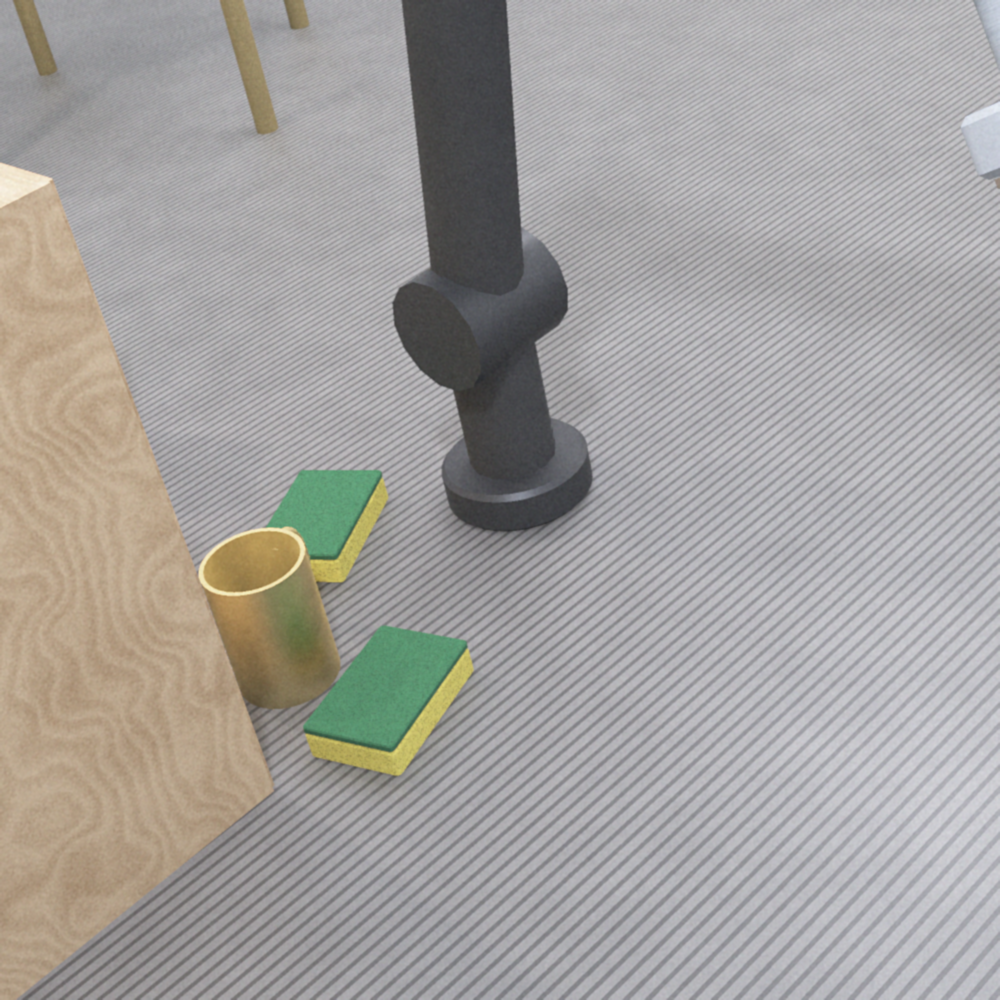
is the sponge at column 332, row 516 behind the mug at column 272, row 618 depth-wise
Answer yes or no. yes
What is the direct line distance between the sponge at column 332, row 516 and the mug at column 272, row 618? about 0.19 m
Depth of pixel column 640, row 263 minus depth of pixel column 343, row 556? about 0.34 m
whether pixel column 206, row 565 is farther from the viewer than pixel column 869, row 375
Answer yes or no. no
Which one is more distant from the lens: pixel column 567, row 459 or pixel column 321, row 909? pixel column 567, row 459
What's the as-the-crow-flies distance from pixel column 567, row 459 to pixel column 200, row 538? about 0.31 m
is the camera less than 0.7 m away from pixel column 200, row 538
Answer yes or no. no
